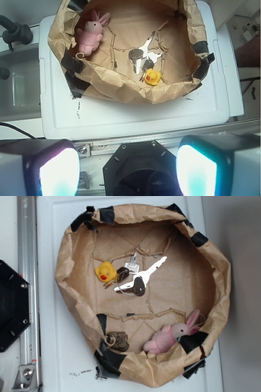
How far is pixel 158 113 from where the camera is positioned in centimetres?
28.5

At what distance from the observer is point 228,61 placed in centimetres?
29.2

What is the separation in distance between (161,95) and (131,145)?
5.49 inches

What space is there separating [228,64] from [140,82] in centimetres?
20.8

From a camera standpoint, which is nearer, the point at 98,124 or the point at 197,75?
the point at 197,75

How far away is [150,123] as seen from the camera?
0.28 metres

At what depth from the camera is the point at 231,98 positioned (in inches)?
11.23

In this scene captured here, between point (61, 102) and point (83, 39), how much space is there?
0.14 m

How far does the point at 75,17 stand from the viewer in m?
0.21

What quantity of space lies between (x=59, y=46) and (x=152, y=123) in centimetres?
22.1

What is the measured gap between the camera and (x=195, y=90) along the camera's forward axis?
287mm

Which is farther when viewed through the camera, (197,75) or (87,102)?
(87,102)

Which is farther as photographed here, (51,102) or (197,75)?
(51,102)

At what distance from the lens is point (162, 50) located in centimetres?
29.3

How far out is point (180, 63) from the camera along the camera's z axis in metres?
0.29

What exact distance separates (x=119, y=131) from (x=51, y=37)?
21.2 cm

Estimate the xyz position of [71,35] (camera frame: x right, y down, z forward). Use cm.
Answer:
(-8.7, -10.6, 21.7)

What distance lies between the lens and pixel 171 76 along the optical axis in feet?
0.94

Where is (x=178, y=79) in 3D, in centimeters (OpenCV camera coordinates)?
(11.5, -4.3, 28.5)

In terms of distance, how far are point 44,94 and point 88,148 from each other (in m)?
0.15

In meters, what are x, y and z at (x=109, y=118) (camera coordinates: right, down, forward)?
(-0.032, 0.039, 0.286)
